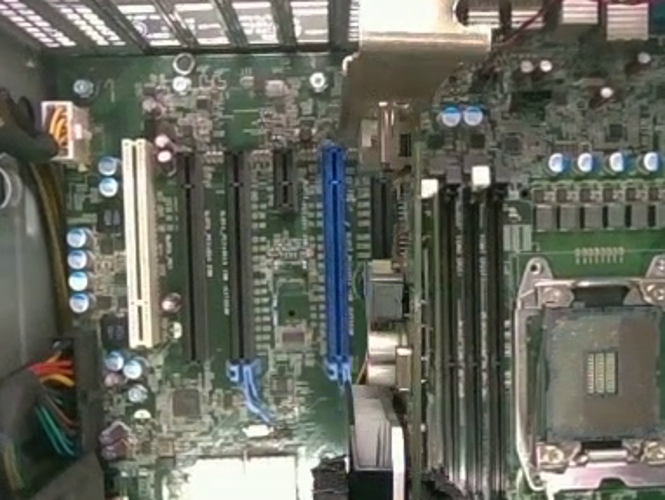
Could you estimate how far the point at x=122, y=173 is from the camera? 0.293 m.
Give me the depth of the point at x=204, y=169. 0.297 m.
What's the camera's distance to the point at x=270, y=183? 0.297 m.
Give the depth of the point at x=202, y=497 relative to the camera. 0.292 m.
